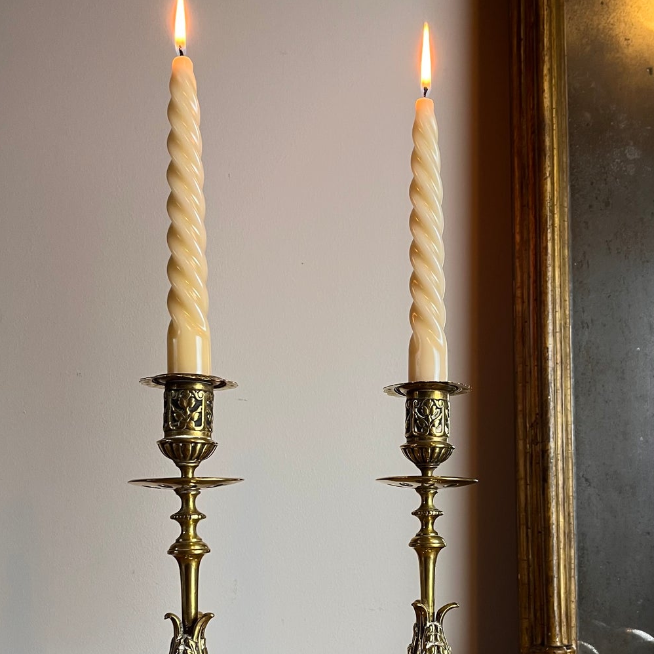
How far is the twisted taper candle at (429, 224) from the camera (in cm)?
60.4
